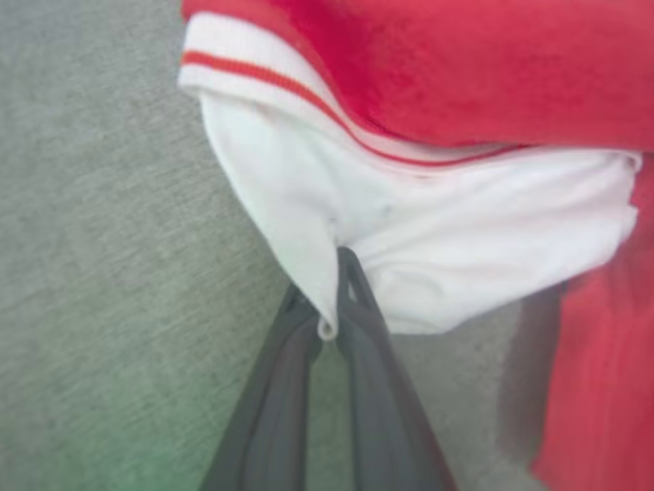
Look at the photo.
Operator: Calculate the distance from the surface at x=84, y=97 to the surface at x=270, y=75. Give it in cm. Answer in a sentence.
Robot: Between the surface at x=84, y=97 and the surface at x=270, y=75, the distance is 8.3cm.
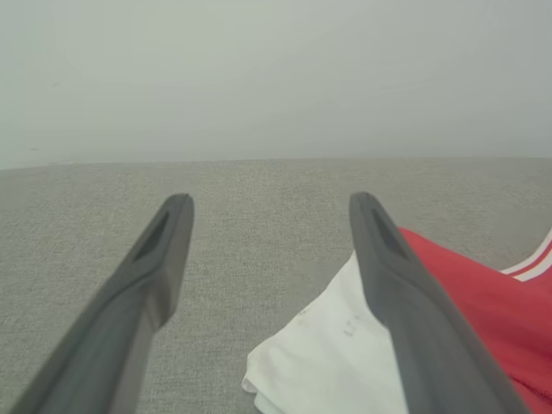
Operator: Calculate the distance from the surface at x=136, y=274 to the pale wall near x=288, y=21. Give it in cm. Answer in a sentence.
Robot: Between the surface at x=136, y=274 and the pale wall near x=288, y=21, the distance is 56.3cm.
